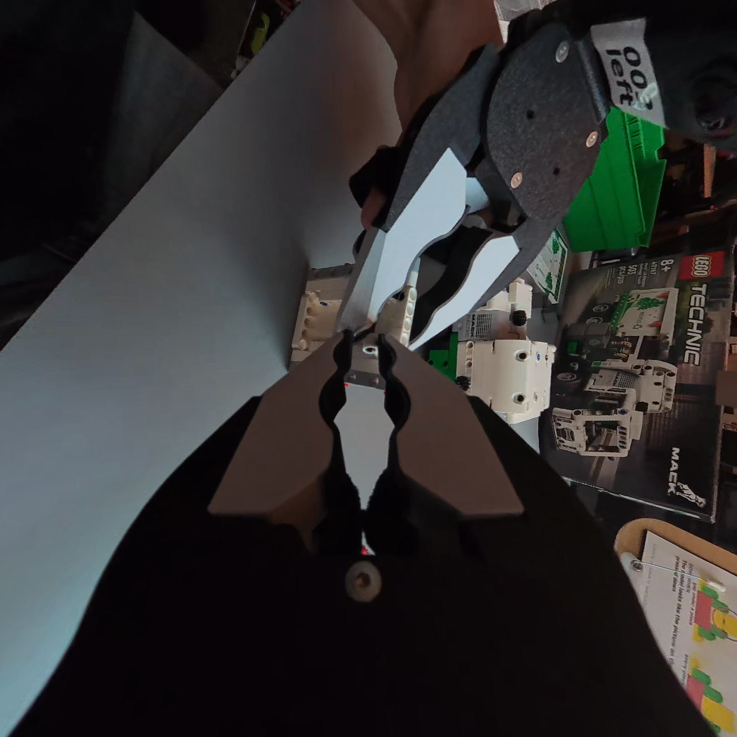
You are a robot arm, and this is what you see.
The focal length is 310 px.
depth reading for the green bin at <614, 191>	17.3 in.
closer to viewer the spot at <466, 452> vs the spot at <258, 292>	The spot at <466, 452>.
lens-to-spot at <489, 313> distance	9.9 in.
closest to lens, the spot at <235, 514> or the spot at <190, 262>	The spot at <235, 514>.
camera-to-spot at <239, 517> distance	2.5 in.
range to the spot at <437, 210>	5.3 in.
the spot at <235, 514> ↔ the green bin at <614, 191> distance	23.7 in.
